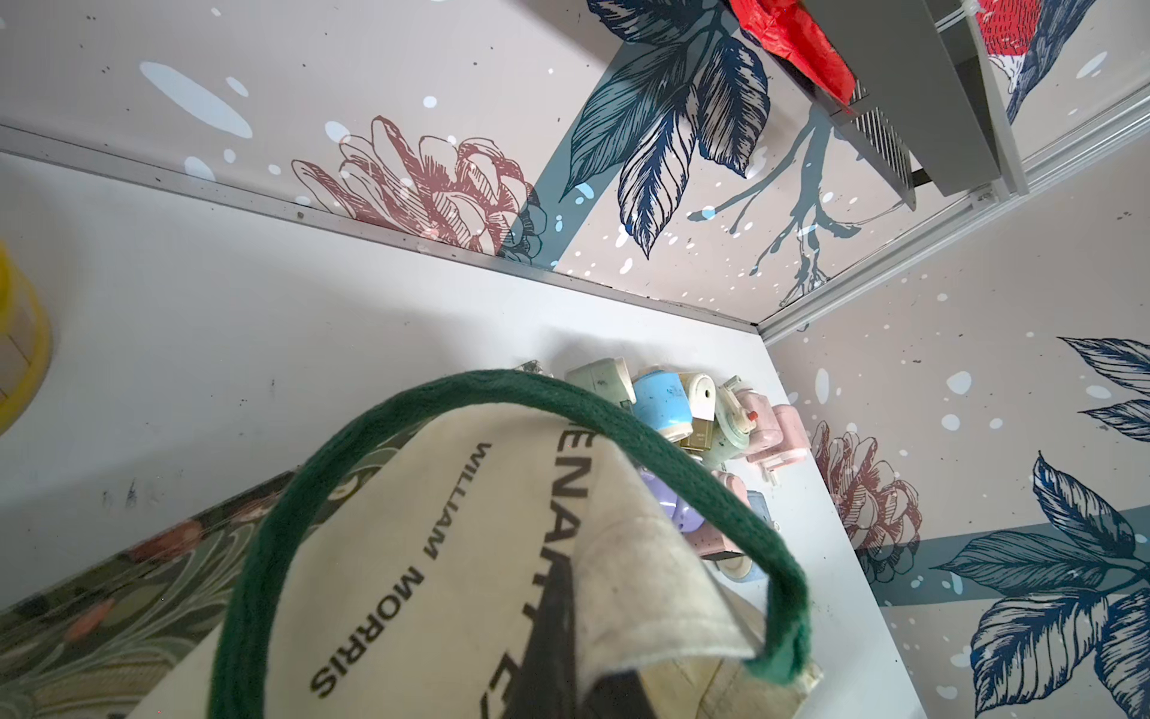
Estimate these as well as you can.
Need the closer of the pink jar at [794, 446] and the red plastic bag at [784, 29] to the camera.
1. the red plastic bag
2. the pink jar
1
